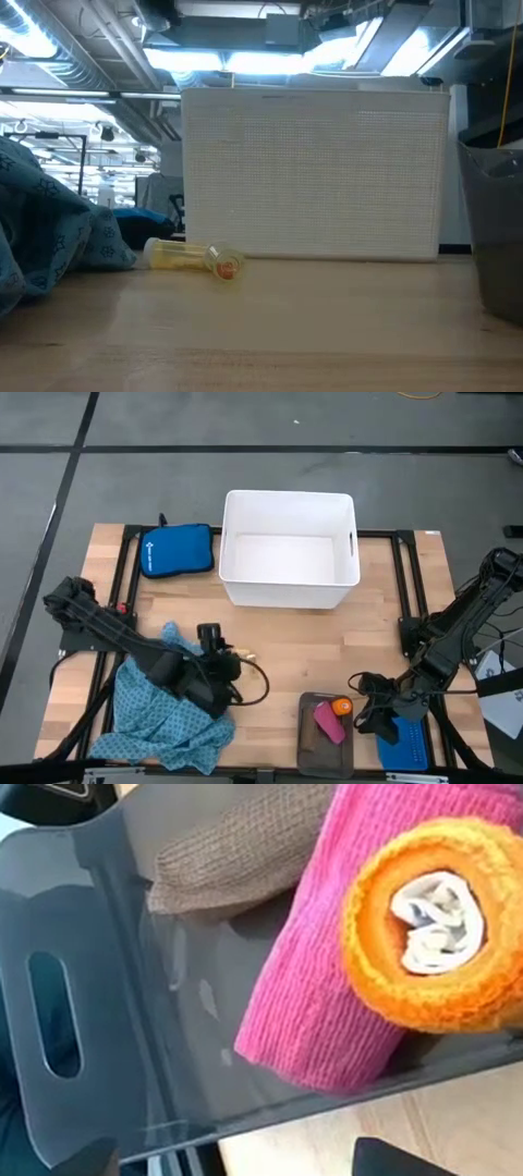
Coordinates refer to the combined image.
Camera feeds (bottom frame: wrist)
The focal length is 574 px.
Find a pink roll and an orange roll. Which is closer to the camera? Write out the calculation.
Pink roll: at (323, 973), depth: about 16.2 cm
Orange roll: at (457, 925), depth: about 9.8 cm
Comparison: 9.8 < 16.2
Closer: orange roll
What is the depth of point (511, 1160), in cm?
18.3
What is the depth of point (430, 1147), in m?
0.200
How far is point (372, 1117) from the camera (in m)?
0.213
